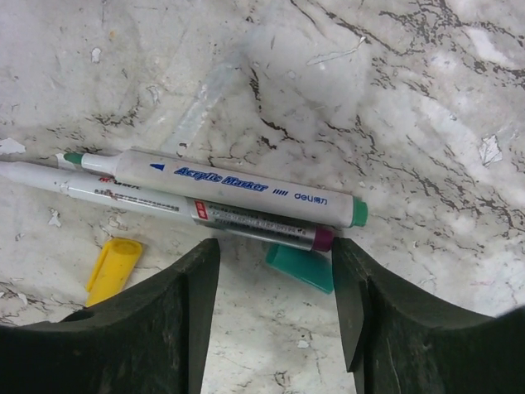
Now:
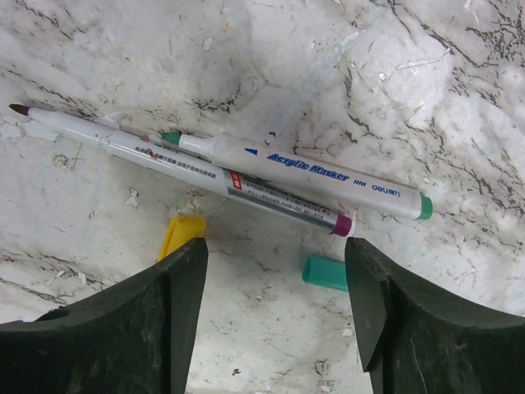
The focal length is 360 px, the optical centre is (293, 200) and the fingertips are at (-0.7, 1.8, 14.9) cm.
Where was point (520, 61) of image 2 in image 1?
[450, 45]
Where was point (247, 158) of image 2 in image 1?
[152, 174]
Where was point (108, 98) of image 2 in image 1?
[6, 119]
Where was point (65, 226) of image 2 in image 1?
out of view
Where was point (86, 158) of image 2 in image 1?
out of view
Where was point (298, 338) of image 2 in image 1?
[252, 350]
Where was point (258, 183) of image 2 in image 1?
[174, 198]
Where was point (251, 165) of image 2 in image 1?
[156, 181]
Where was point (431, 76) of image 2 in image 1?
[348, 70]
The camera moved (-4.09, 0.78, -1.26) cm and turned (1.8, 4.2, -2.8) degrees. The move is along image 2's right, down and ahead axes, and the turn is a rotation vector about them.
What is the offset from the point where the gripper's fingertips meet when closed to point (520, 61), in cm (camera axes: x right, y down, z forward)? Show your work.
In image 1: (450, 45)
Lens distortion: small
With the camera's turn undone = (450, 45) rotated by (-1.8, -4.2, 2.8) degrees = (425, 69)
Shift in x = 425 − 520 = -95 px
Pixels from centre = 425 − 293 = 132 px
Depth = (focal length × move right − pixels from centre × move ahead) / shift = (360 × (-4.09) − 132 × (-1.26)) / (-95) = (-1472.4 − (-166.32)) / (-95) = -1306.08 / (-95) = 13.7 cm
Right of the camera ≈ 8.8 cm
Down from the camera ≈ -5.3 cm
From the fingertips = (right, down, depth) − fingertips = (8.8, -5.3, 13.7) − (-0.7, 1.8, 14.9) = (9.5, -7.1, -1.2) cm
Between the fingers? no
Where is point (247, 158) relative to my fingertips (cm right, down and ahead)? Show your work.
In image 1: (152, 174)
Lens distortion: small
With the camera's turn undone = (152, 174) rotated by (-1.8, -4.2, 2.8) degrees = (122, 177)
Shift in x = 122 − 247 = -125 px
Pixels from centre = 122 − 293 = -171 px
Depth = (focal length × move right − pixels from centre × move ahead) / shift = (360 × (-4.09) − (-171) × (-1.26)) / (-125) = (-1472.4 − 215.46) / (-125) = -1687.86 / (-125) = 13.5 cm
Right of the camera = (x − centre x) × depth / focal length = (247 − 293) × 13.5 / 360 = -1.7 cm
Down from the camera = (y − centre y) × depth / focal length = (158 − 200) × 13.5 / 360 = -1.6 cm
From the fingertips = (right, down, depth) − fingertips = (-1.7, -1.6, 13.5) − (-0.7, 1.8, 14.9) = (-1.0, -3.4, -1.4) cm
Between the fingers? no
